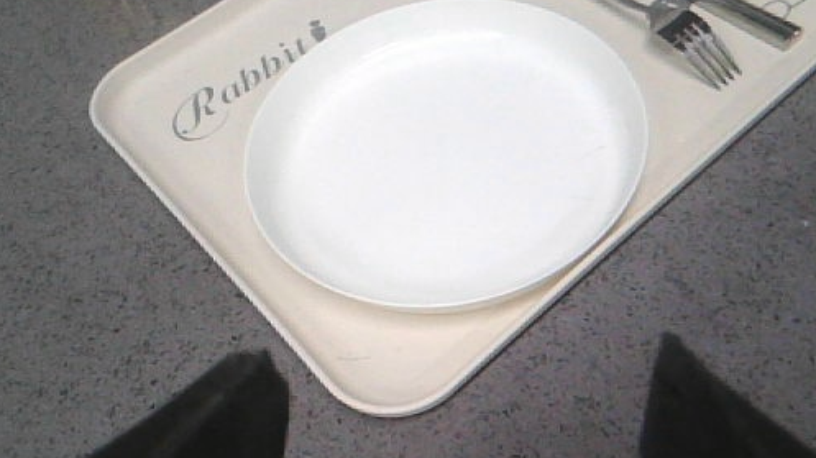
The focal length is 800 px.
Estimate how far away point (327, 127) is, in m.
0.397
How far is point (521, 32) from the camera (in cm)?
40.8
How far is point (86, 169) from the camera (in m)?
0.408
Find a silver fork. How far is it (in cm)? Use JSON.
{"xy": [677, 25], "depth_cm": 39.4}
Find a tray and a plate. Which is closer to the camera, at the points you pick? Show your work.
Tray: pixel (176, 107), depth: about 42.4 cm
Plate: pixel (447, 153), depth: about 38.0 cm
Depths: 38.0 < 42.4
Answer: plate
